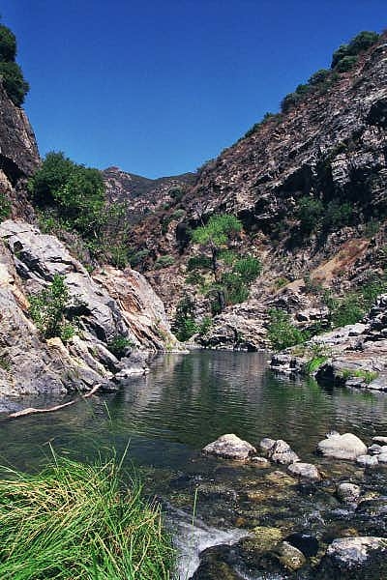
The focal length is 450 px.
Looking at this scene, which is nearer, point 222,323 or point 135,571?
point 135,571

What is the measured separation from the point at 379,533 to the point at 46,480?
6299 mm

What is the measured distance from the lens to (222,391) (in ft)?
83.4

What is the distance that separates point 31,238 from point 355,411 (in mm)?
24392

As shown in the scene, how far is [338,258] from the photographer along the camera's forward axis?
214ft

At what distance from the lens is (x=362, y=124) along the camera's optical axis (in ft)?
235

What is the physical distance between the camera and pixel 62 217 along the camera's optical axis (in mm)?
47812

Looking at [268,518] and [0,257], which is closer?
[268,518]

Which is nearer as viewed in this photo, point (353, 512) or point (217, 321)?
point (353, 512)

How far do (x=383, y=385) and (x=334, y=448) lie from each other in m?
14.7

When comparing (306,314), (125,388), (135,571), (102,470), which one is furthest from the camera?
(306,314)

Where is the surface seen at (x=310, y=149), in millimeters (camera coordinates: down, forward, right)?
(-24716, 79625, 20470)

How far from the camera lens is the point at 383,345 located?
3047cm

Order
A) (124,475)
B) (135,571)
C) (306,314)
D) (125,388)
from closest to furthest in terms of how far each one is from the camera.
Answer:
(135,571)
(124,475)
(125,388)
(306,314)

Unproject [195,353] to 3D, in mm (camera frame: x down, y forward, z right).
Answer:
(7616, 54500, 291)

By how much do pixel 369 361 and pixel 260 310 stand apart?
37031mm

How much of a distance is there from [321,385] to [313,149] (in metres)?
59.3

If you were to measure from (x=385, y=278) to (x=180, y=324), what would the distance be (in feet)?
114

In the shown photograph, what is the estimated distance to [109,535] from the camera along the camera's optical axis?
5273 mm

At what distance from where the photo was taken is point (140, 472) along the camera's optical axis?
37.8 feet

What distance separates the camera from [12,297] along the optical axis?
22.5 m

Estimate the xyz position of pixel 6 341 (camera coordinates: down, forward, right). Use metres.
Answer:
(2.30, 20.14, -8.31)

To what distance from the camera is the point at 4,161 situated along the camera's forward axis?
4062cm
